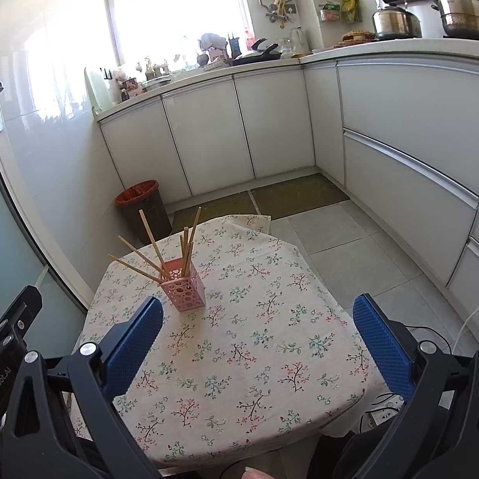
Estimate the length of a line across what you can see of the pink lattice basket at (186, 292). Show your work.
Physical size ≈ 12.0 cm
Edge pixels: (169, 260), (193, 308)
Size in the image = √((193 - 169)² + (308 - 260)²) = 54 px
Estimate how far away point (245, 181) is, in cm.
144.4
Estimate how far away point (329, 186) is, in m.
1.361
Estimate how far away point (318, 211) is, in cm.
118.5
